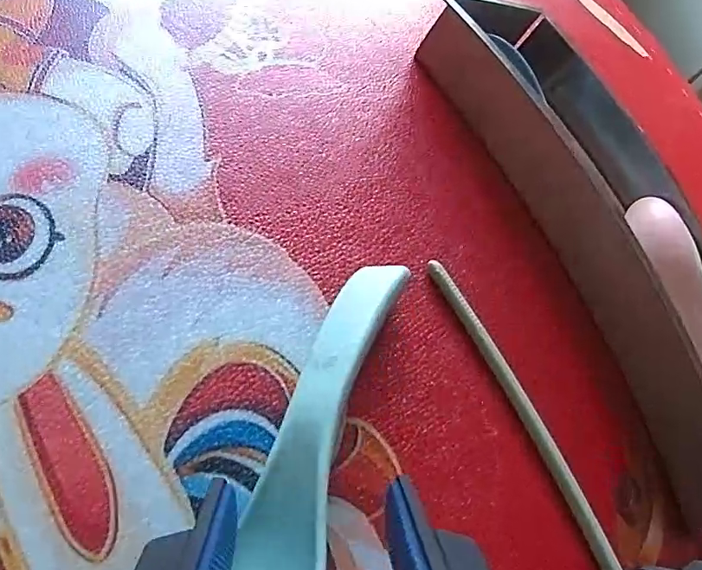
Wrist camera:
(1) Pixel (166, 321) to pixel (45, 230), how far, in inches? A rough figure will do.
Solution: I get 2 in.
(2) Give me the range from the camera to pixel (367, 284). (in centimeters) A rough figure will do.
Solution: Estimated at 16 cm.
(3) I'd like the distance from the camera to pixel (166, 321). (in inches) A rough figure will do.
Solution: 6 in, roughly.
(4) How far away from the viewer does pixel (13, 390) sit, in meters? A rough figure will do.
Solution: It's 0.11 m away.
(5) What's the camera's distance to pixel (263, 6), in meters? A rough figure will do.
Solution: 0.23 m or so.
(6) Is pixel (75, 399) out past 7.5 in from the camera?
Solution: No.
